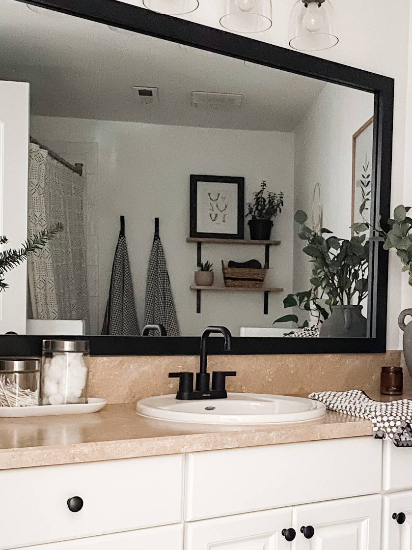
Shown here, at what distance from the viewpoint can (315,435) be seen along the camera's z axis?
1945 millimetres

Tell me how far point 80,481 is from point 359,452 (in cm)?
75

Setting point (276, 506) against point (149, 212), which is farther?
point (149, 212)

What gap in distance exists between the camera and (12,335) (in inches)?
84.3

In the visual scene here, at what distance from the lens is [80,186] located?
231 centimetres

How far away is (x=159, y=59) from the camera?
8.12 ft

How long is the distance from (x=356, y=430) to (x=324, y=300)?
797mm

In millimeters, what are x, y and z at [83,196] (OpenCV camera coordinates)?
(-323, -206, 2309)

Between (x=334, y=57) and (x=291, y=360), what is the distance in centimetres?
101

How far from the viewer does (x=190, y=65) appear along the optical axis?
99.8 inches

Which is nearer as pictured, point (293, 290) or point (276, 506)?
point (276, 506)

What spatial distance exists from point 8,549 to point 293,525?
69cm

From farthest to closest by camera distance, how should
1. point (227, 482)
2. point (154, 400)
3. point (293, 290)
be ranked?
point (293, 290) → point (154, 400) → point (227, 482)

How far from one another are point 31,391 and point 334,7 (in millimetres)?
1649

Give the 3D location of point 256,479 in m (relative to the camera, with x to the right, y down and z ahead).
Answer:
(0.11, 0.46, 1.86)

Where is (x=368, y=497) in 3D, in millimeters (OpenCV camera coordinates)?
(404, 556, 2069)

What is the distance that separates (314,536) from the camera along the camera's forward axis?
1.97 m

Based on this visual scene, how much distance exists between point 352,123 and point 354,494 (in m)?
1.36

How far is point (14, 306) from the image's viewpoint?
2.15 metres

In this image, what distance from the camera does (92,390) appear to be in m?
2.29

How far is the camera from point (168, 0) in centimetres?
234

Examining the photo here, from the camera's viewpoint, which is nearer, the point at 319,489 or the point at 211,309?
the point at 319,489

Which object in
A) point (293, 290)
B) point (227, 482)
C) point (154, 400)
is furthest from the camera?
point (293, 290)
